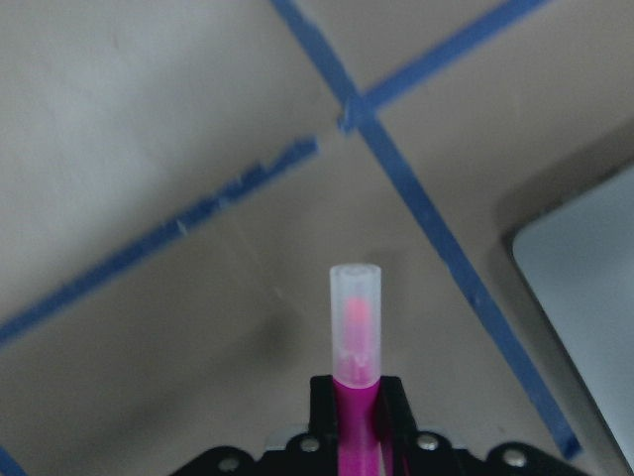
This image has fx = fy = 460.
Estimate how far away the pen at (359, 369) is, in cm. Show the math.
Actual size ≈ 1.5 cm
Edges: (333, 369), (379, 369)
Size in pixels = 379 - 333 = 46 px
Depth = focal length * actual size / size in pixels = 460 * 1.5 / 46 = 15.0 cm
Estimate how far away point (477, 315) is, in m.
0.213
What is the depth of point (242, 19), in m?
0.184
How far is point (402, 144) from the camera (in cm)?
19.5
